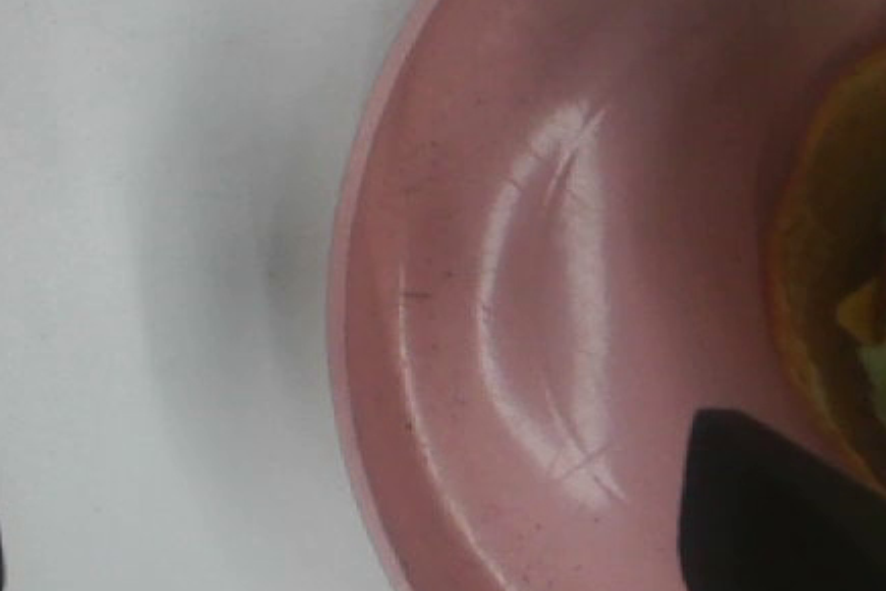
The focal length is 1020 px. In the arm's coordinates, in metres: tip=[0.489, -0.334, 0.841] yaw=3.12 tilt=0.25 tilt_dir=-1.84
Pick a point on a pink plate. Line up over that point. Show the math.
Pink plate: at (605, 78)
Spot straight below the gripper: (283, 336)
Error right in the picture ≈ 0.062 m
Error up in the picture ≈ 0.052 m
Picture right, in the arm's axes = (cos(yaw), sin(yaw)) = (cos(3.12), sin(3.12)) = (-1.000, 0.022)
Picture up, in the arm's axes = (-sin(yaw), cos(yaw)) = (-0.022, -1.000)
Move = error right * picture right + error up * picture up = 0.062 * (-1.000, 0.022) + 0.052 * (-0.022, -1.000) = (-0.063, -0.051) m
Target = tip + move = (0.489, -0.334) + (-0.063, -0.051) = (0.426, -0.385) m
Distance to move = sqrt((-0.063)^2 + (-0.051)^2) = 0.081 m
Lined up already (within 0.02 m)? 0.081 >= 0.02, so no
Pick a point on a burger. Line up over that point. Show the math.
Burger: at (868, 251)
Spot straight below the gripper: (283, 336)
Error right in the picture ≈ 0.107 m
Error up in the picture ≈ 0.021 m
Picture right, in the arm's axes = (cos(yaw), sin(yaw)) = (cos(3.12), sin(3.12)) = (-1.000, 0.022)
Picture up, in the arm's axes = (-sin(yaw), cos(yaw)) = (-0.022, -1.000)
Move = error right * picture right + error up * picture up = 0.107 * (-1.000, 0.022) + 0.021 * (-0.022, -1.000) = (-0.107, -0.019) m
Target = tip + move = (0.489, -0.334) + (-0.107, -0.019) = (0.382, -0.353) m
Distance to move = sqrt((-0.107)^2 + (-0.019)^2) = 0.109 m
Lined up already (within 0.02 m)? 0.109 >= 0.02, so no
